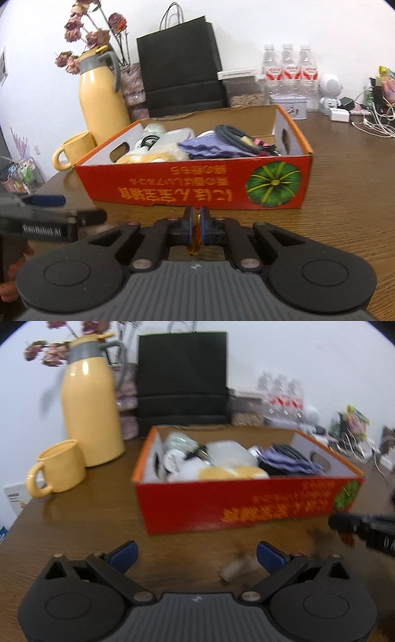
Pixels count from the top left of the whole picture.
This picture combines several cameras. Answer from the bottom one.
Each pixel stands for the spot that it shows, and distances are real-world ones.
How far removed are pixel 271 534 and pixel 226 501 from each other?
0.075 meters

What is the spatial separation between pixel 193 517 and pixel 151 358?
0.464 m

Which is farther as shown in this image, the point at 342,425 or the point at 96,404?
the point at 342,425

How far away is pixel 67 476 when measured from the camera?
0.280 m

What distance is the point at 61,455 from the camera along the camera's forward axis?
0.836 feet

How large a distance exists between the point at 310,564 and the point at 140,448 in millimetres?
458

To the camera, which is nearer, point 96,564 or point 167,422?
point 96,564

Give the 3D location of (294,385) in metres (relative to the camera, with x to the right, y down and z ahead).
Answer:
(0.356, -0.421, 0.513)

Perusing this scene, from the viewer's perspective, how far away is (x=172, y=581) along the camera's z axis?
0.527 ft

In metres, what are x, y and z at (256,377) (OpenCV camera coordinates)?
(0.205, -0.432, 0.520)

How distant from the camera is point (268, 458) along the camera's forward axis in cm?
24.0

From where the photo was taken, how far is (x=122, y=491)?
0.285 meters

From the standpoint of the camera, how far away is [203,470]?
0.217 m

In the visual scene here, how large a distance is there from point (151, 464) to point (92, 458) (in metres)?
0.210

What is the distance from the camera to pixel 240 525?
21.4 cm

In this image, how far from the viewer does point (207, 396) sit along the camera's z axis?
1.496 ft

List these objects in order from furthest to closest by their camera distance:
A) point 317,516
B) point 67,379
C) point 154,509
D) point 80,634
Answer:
point 67,379, point 317,516, point 154,509, point 80,634
